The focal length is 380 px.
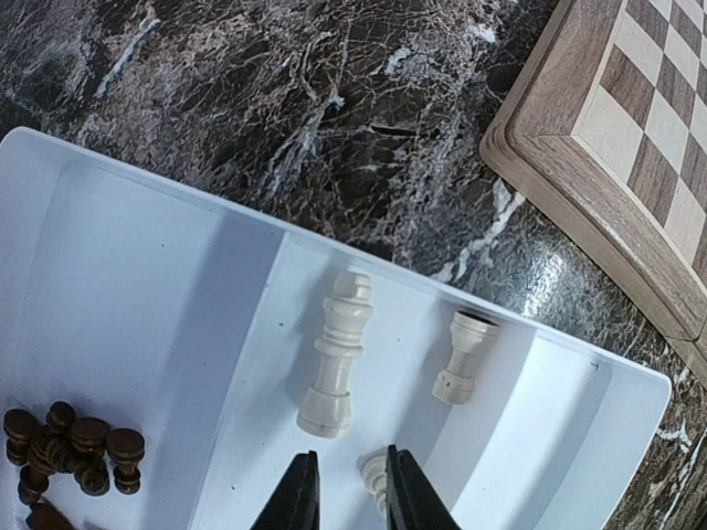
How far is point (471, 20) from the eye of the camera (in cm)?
13.7

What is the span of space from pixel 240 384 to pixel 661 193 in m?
0.188

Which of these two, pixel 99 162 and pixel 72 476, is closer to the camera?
pixel 99 162

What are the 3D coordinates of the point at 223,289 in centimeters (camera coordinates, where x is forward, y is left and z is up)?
(12.7, 4.2, -0.8)

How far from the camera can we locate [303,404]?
12.2 centimetres

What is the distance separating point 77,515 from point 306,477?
14.4 centimetres

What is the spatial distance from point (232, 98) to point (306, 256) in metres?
0.066

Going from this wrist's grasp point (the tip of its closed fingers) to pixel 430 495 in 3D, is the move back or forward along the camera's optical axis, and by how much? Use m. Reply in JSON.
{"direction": "back", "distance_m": 0.025}

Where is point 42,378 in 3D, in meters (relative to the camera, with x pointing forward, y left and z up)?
(0.119, 0.126, -0.047)

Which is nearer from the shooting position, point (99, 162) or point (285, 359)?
point (99, 162)

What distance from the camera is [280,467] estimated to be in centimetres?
13.0

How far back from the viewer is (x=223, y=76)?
128 millimetres

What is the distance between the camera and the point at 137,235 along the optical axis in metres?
0.123

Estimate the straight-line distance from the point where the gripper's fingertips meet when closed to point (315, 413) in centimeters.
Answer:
3.1

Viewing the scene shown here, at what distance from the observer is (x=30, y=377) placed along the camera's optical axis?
0.387 ft

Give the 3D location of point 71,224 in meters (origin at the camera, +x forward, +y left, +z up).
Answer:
(0.119, 0.105, 0.016)

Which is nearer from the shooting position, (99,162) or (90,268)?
(99,162)

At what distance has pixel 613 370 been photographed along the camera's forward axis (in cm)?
14.3

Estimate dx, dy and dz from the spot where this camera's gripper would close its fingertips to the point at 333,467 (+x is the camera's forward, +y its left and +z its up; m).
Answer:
(0.040, 0.007, -0.024)

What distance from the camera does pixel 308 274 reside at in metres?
0.129

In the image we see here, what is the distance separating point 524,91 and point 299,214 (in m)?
0.095

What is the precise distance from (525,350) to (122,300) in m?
0.139

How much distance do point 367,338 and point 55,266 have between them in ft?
0.408

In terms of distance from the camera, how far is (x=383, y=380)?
0.133 metres

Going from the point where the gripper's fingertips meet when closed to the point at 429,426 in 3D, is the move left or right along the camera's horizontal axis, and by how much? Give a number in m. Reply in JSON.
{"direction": "right", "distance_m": 0.030}
